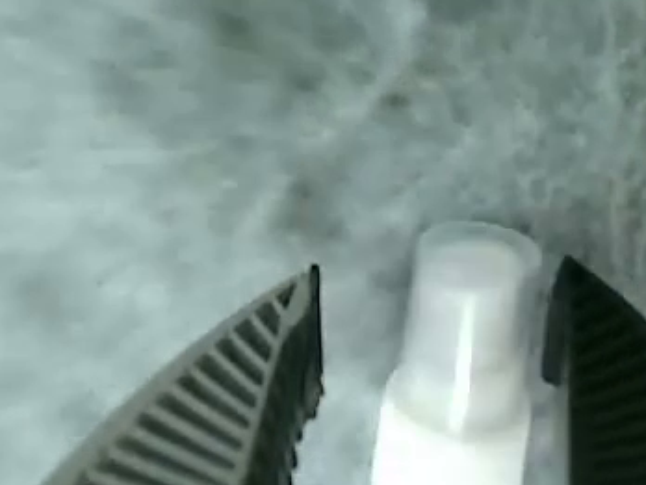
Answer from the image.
1. In this picture, how far from the camera is the mat near (x=195, y=32)?
1: 8.1 centimetres
2: 17.5 centimetres
3: 11.9 centimetres
3: 11.9 centimetres
2. For this image, determine the depth of the point at (x=400, y=270).
1: 13.2 centimetres
2: 7.1 centimetres
3: 46.3 centimetres
4: 24.7 centimetres
1: 13.2 centimetres
3. From where the camera stands, is the point at (x=290, y=158) or the point at (x=375, y=441) closer?
1: the point at (x=375, y=441)
2: the point at (x=290, y=158)
2: the point at (x=290, y=158)
4. Does the point at (x=173, y=246) lie beyond 30 centimetres of the camera?
1: Yes
2: No
2: No
5. What depth would a depth sensor at the camera report for the point at (x=56, y=73)?
1: 19.0 centimetres
2: 12.3 centimetres
2: 12.3 centimetres
6. Give me the range from the camera to the point at (x=596, y=437).
1: 19.9 centimetres
2: 4.3 centimetres
3: 42.7 centimetres
4: 9.2 centimetres
4: 9.2 centimetres
7. Where along the depth axis is the point at (x=253, y=101), counting from the camera?
1: 12.3 centimetres
2: 8.1 centimetres
3: 3.6 centimetres
4: 5.4 centimetres
1: 12.3 centimetres
